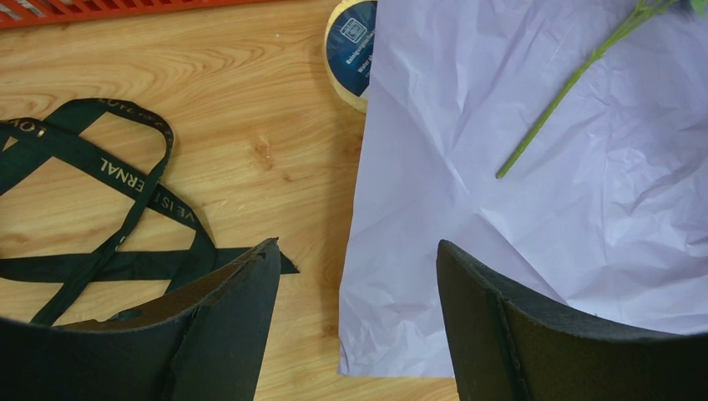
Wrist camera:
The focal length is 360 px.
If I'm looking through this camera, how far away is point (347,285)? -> approximately 0.281 m
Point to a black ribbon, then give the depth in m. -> (116,174), 0.308 m
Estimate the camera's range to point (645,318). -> approximately 0.328 m
